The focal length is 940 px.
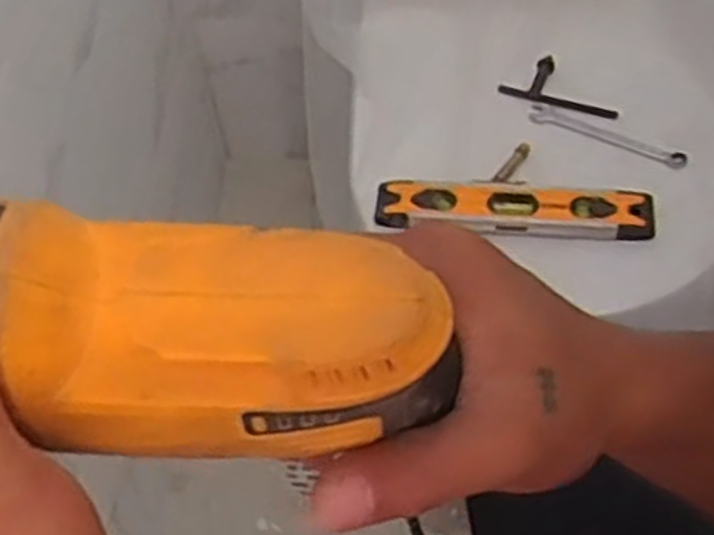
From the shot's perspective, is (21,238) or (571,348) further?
(571,348)

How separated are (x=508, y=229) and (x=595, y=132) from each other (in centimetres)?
14.0

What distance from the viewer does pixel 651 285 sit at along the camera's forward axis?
725mm

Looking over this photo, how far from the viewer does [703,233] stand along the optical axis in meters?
0.739

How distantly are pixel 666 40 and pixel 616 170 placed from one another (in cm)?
14.6

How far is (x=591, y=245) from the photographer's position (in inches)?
29.22

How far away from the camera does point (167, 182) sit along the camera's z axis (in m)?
1.199

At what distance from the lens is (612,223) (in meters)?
0.742

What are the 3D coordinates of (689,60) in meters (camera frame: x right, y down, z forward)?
(0.291, -0.181, 0.820)

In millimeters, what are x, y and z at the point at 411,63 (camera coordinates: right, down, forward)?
(50, -188, 868)

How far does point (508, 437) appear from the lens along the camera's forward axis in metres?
0.271

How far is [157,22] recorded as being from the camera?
1.136m

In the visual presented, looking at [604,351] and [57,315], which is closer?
[57,315]

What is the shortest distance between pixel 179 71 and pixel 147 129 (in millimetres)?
85

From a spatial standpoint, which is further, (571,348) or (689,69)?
(689,69)

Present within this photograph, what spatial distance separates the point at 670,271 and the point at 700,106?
0.169 meters

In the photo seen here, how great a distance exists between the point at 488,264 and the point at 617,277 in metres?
0.466

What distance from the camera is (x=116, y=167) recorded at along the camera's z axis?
3.784 feet

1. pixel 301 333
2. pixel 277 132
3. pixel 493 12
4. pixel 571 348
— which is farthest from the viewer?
pixel 277 132

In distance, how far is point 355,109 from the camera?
2.773 ft

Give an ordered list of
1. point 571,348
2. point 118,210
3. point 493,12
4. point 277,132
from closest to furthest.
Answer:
point 571,348 → point 493,12 → point 118,210 → point 277,132

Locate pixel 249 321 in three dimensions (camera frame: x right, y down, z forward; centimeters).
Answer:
(-2.6, 1.3, 22.6)

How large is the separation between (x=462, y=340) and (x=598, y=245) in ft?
1.600
